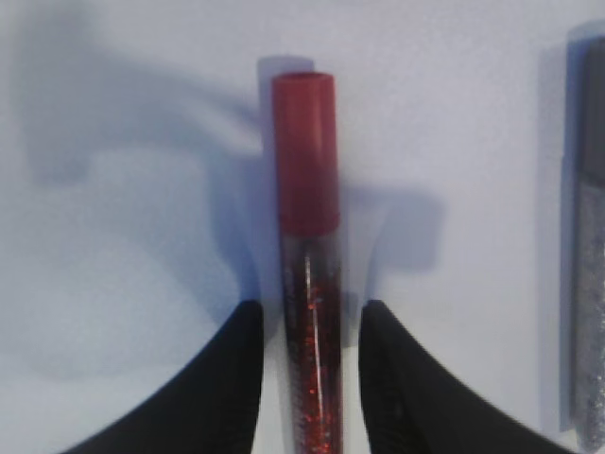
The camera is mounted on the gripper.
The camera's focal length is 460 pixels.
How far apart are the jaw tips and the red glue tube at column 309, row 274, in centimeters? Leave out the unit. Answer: 2.5
